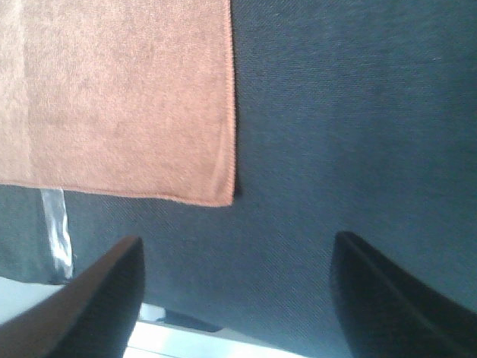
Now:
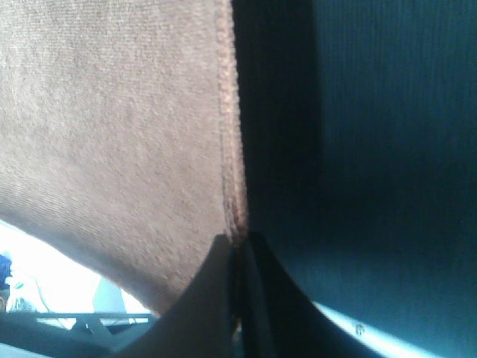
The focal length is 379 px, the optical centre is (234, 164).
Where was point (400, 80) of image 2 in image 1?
[271, 221]
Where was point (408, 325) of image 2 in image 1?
[280, 337]
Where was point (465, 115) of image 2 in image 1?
[294, 236]
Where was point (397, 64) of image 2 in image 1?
[269, 215]
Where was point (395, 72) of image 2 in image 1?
[269, 218]
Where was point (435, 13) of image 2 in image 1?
[281, 199]
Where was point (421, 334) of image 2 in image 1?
[286, 341]
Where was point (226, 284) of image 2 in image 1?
on the gripper
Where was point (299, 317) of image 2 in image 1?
on the gripper
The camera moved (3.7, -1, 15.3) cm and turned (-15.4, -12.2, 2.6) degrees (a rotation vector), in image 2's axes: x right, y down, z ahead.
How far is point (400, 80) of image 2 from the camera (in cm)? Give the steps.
Same point in image 1: (271, 221)
Lens distortion: small
With the camera's turn undone = (271, 221) rotated by (15.4, 12.2, -2.6) degrees = (356, 115)
Disparity in x = 356 - 400 = -44 px
Pixels from centre = 356 - 234 = 122 px
Depth = (focal length * move right - pixels from centre * move ahead) / disparity = (379 * 3.7 - 122 * 15.3) / (-44) = (1402.3 - 1866.6) / (-44) = -464.3 / (-44) = 10.6 cm
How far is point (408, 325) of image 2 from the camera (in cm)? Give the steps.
Same point in image 1: (280, 337)
Lens distortion: small
With the camera's turn undone = (280, 337) rotated by (15.4, 12.2, -2.6) degrees = (364, 226)
Disparity in y = 226 - 325 = -99 px
Pixels from centre = 226 - 164 = 62 px
Depth = (focal length * move down - pixels from centre * move ahead) / disparity = (379 * (-1) - 62 * 15.3) / (-99) = (-379 - 948.6) / (-99) = -1327.6 / (-99) = 13.4 cm
